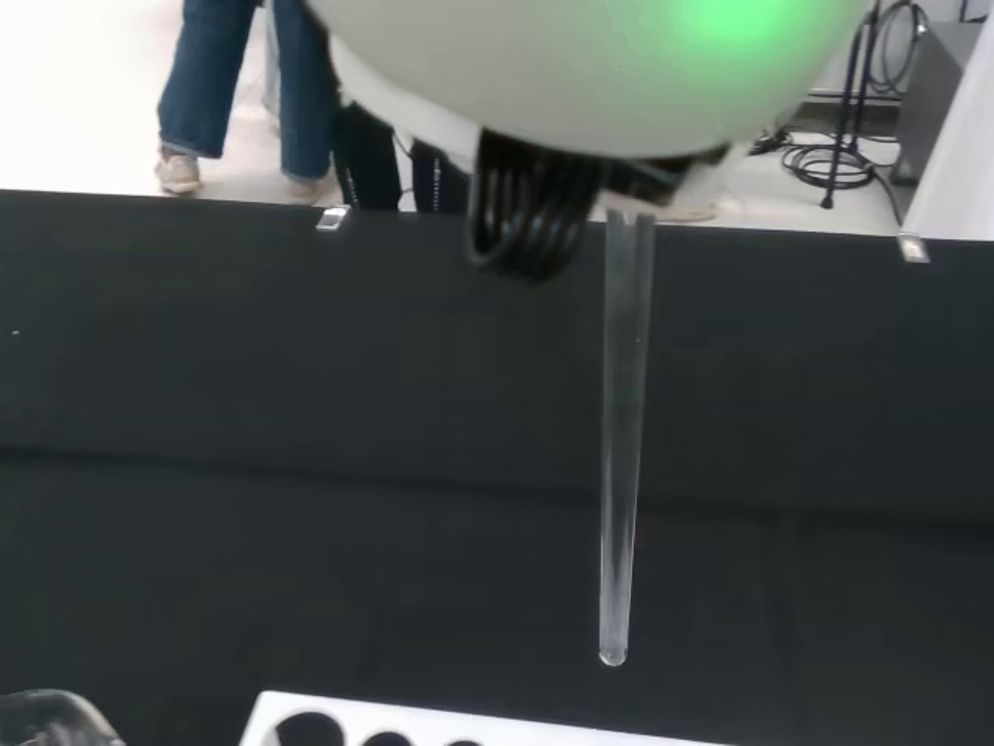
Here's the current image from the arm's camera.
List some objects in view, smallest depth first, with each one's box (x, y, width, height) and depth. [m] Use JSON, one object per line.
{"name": "silver metal clip", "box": [898, 233, 32, 31], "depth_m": 0.816}
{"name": "silver metal clip", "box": [317, 205, 34, 27], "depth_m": 0.849}
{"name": "gray box", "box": [895, 23, 88, 159], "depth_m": 2.172}

